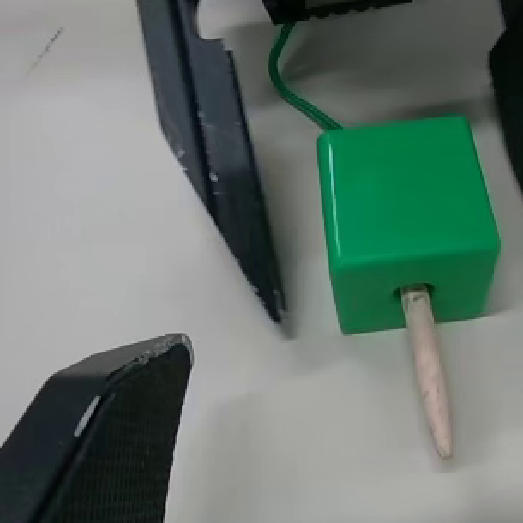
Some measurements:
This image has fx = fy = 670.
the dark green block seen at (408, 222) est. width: 1 inch.
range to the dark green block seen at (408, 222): 4 inches.
